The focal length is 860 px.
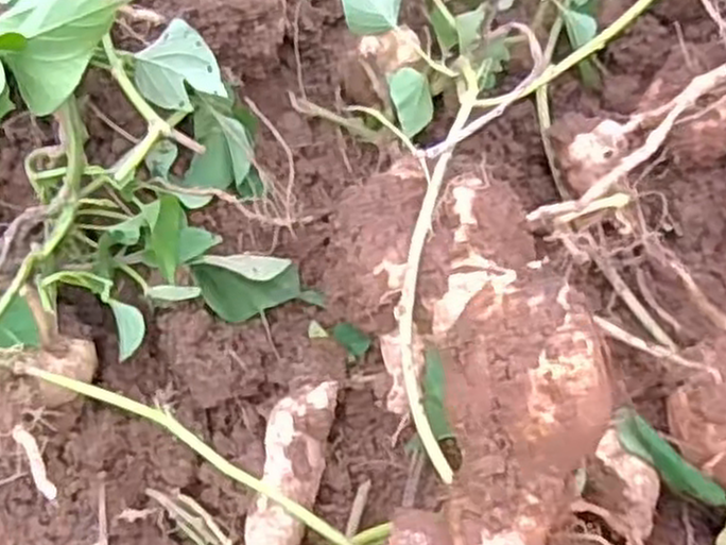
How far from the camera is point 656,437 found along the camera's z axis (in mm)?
434

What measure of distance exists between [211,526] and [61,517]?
0.079 metres

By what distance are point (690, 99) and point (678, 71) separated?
24 millimetres

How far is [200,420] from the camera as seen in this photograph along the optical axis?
1.588ft

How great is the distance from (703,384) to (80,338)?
0.318 m

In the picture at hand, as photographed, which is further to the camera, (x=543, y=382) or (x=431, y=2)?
(x=431, y=2)

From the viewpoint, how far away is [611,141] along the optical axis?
0.522m

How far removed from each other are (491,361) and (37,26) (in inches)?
10.24

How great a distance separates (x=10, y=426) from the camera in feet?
1.274

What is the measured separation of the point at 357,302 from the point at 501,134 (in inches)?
7.38

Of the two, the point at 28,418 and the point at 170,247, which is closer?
the point at 28,418

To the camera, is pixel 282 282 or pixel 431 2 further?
pixel 431 2

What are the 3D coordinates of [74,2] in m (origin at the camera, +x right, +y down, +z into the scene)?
(-0.131, -0.123, 0.368)

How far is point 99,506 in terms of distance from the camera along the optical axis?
430 millimetres

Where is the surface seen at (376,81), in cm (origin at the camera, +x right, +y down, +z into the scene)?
(0.7, -11.6, 51.7)

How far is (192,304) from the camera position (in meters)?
0.460

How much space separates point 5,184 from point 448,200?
283 mm

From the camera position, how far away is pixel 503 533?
0.883 ft

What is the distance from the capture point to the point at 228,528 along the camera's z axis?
0.460 metres

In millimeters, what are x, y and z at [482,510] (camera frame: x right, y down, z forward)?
(34, 71, 270)

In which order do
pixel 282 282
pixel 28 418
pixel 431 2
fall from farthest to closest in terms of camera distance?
pixel 431 2
pixel 282 282
pixel 28 418

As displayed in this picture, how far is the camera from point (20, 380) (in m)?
0.412

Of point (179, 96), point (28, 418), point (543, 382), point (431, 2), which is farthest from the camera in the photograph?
point (431, 2)
